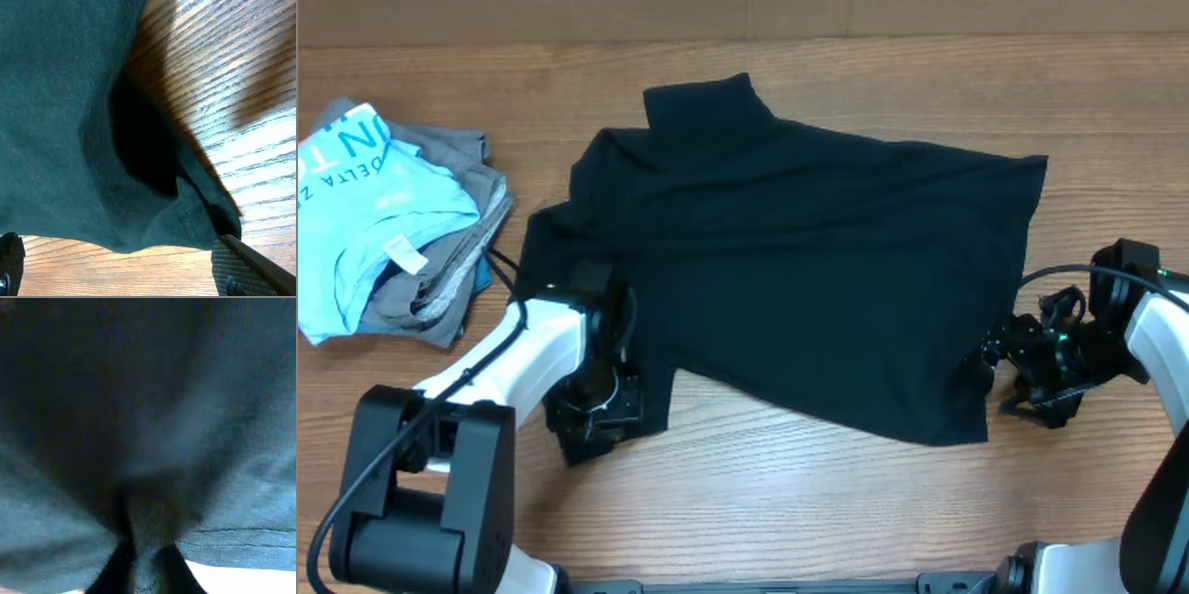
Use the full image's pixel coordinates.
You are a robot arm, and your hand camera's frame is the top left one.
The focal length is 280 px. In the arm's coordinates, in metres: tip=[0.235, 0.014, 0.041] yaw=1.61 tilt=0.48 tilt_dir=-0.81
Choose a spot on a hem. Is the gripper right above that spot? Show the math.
Hem: pixel (22, 224)
Going straight down, the gripper lands at: (157, 151)
Gap right in the picture: about -0.110 m
Gap up in the picture: about -0.125 m
Picture right, in the arm's axes = (cos(yaw), sin(yaw)) = (cos(1.61), sin(1.61)) = (-0.039, 0.999)
Picture up, in the arm's axes = (-sin(yaw), cos(yaw)) = (-0.999, -0.039)
Move = gap right * picture right + gap up * picture up = -0.110 * (-0.039, 0.999) + (-0.125) * (-0.999, -0.039) = (0.129, -0.105) m
New position = tip + move = (0.235, 0.014) + (0.129, -0.105) = (0.364, -0.091) m
Distance to move = sqrt(0.129^2 + (-0.105)^2) = 0.166 m
Lined up (within 0.02 m)? 0.166 >= 0.02, so no
